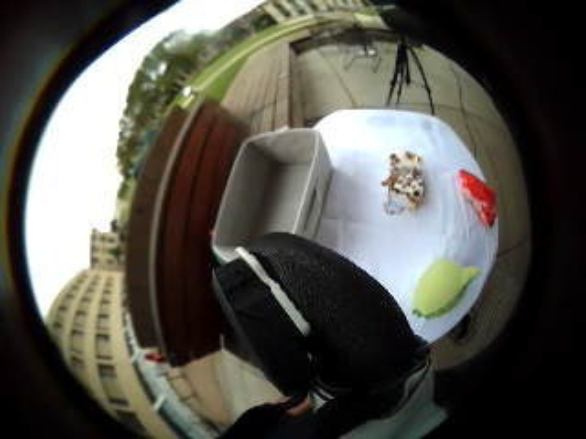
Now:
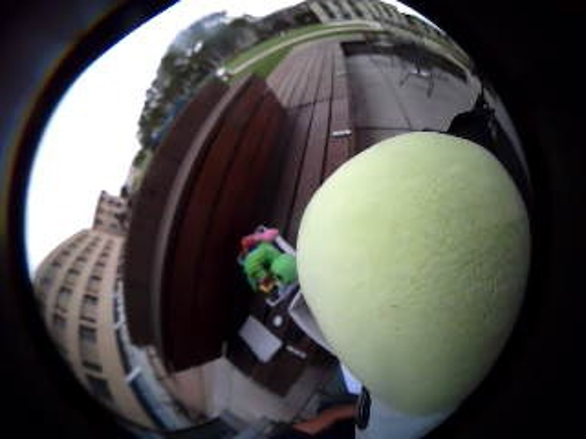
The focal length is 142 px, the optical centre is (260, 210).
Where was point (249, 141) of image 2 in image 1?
[210, 155]
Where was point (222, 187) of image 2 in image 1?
[193, 196]
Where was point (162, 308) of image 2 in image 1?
[158, 304]
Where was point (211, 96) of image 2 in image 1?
[175, 124]
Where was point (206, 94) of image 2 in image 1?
[171, 122]
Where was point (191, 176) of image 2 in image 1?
[166, 191]
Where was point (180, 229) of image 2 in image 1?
[164, 233]
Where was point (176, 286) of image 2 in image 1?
[167, 282]
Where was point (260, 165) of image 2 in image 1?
[223, 173]
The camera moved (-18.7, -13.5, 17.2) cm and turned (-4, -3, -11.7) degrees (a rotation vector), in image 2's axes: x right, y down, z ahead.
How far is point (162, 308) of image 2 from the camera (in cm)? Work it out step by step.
Same point in image 1: (158, 304)
Lens distortion: too large to triangulate
Depth ≈ 61.0 cm
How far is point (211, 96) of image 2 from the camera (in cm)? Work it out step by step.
Same point in image 1: (175, 124)
Lens distortion: too large to triangulate
Depth ≈ 91.9 cm
